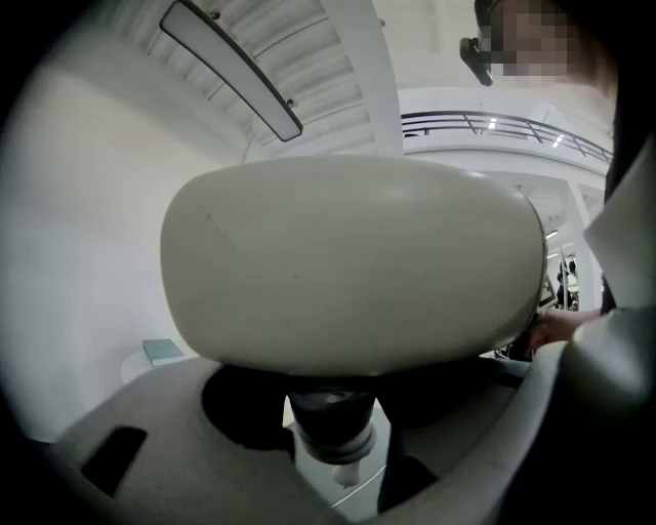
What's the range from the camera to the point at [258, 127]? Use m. around 1.17 meters
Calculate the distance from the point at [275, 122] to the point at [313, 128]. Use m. around 0.56 meters
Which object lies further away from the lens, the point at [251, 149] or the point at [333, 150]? the point at [333, 150]
